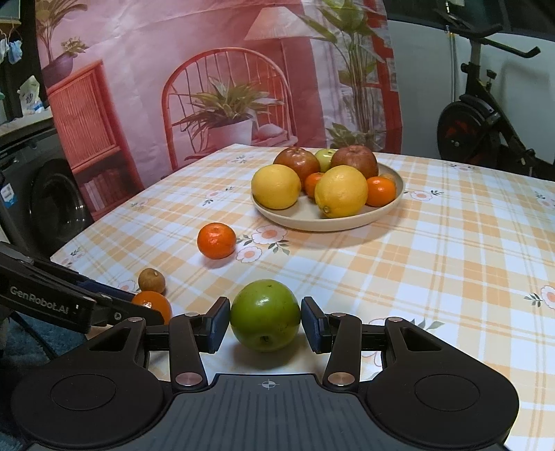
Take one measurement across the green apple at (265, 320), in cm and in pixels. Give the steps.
Real span ≈ 4.2 cm
Edges: (265, 279), (265, 352)
Apparent span = 352 − 279 = 73 px
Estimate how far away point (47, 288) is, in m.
0.091
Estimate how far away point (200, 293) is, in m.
0.233
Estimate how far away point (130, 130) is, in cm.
64.5
